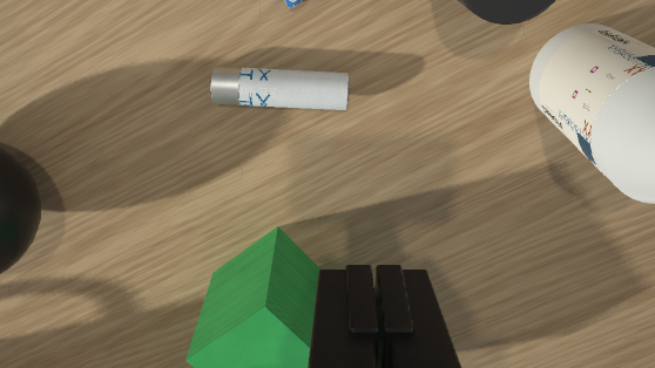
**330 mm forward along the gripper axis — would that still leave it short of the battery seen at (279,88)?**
no

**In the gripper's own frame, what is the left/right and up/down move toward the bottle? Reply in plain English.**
Slide 99 mm to the right and 2 mm up.

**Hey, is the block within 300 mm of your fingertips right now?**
yes

